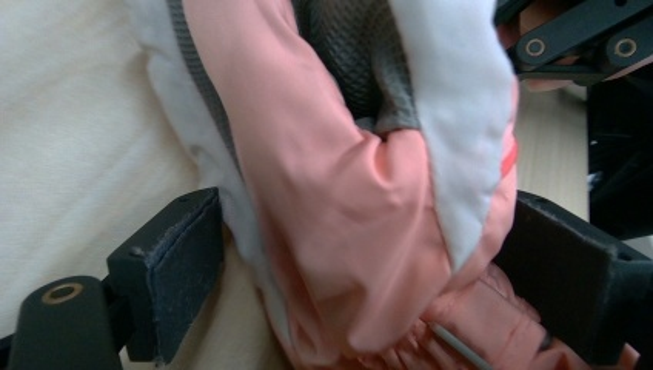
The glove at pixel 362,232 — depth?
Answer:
Approx. 2.5 inches
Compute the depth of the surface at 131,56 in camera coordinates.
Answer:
Approx. 4.6 inches
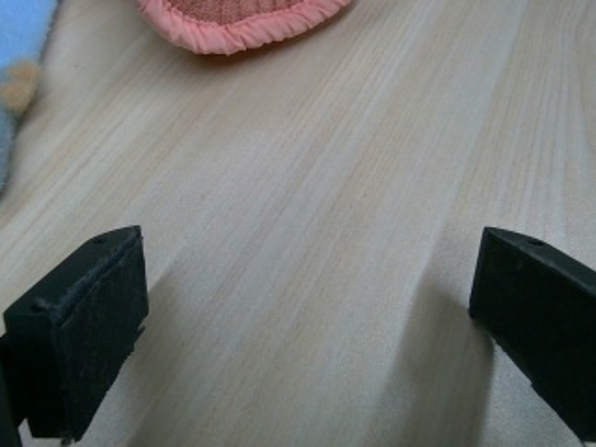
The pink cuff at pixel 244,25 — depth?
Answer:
Approx. 5.1 inches
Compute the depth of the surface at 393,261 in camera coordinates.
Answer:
Approx. 4.4 inches
